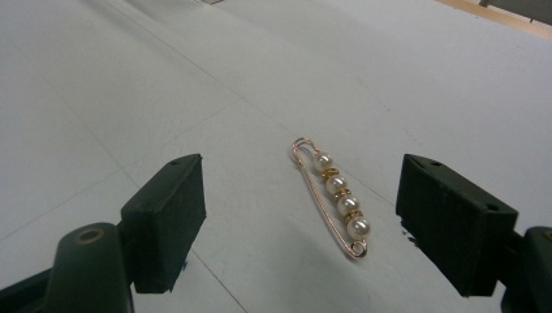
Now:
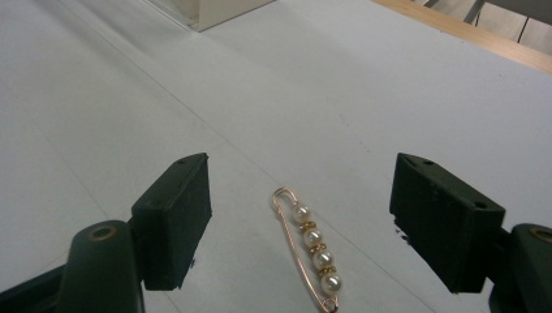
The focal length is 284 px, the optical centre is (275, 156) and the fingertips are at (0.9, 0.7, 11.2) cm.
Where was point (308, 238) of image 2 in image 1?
[332, 185]
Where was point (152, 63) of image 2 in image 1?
[164, 29]
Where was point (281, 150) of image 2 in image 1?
[299, 107]
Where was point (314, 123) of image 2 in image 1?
[331, 84]
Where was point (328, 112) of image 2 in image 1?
[345, 76]
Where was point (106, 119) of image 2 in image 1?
[117, 76]
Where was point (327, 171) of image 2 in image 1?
[347, 126]
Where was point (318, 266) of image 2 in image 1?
[343, 212]
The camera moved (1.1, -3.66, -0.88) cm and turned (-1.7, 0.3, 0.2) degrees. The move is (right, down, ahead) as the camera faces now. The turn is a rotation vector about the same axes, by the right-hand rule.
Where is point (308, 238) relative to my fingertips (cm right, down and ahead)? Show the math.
Match in image 1: (332, 185)
Lens distortion: small
Without the rotation = (332, 185) rotated by (1.7, -0.3, -0.2) degrees = (330, 176)
Parallax in y = 176 - 238 = -62 px
Pixels from centre = 176 - 156 = 20 px
Depth = (focal length · move down - pixels from centre · move ahead) / parallax = (284 · (-3.66) - 20 · (-0.88)) / (-62) = (-1039.44 - (-17.6)) / (-62) = -1021.84 / (-62) = 16.5 cm
Right of the camera = (x - centre x) · depth / focal length = (308 - 275) · 16.5 / 284 = 1.9 cm
Down from the camera = (y - centre y) · depth / focal length = (238 - 156) · 16.5 / 284 = 4.8 cm
From the fingertips = (right, down, depth) - fingertips = (1.9, 4.8, 16.5) - (0.9, 0.7, 11.2) = (1.0, 4.1, 5.3) cm
Between the fingers? no
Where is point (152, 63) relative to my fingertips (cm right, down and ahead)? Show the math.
Match in image 1: (164, 29)
Lens distortion: small
Without the rotation = (164, 29) rotated by (1.7, -0.3, -0.2) degrees = (160, 19)
Parallax in y = 19 - 63 = -44 px
Pixels from centre = 19 - 156 = -137 px
Depth = (focal length · move down - pixels from centre · move ahead) / parallax = (284 · (-3.66) - (-137) · (-0.88)) / (-44) = (-1039.44 - 120.56) / (-44) = -1160 / (-44) = 26.4 cm
Right of the camera = (x - centre x) · depth / focal length = (152 - 275) · 26.4 / 284 = -11.4 cm
Down from the camera = (y - centre y) · depth / focal length = (63 - 156) · 26.4 / 284 = -8.6 cm
From the fingertips = (right, down, depth) - fingertips = (-11.4, -8.6, 26.4) - (0.9, 0.7, 11.2) = (-12.3, -9.3, 15.2) cm
Between the fingers? no
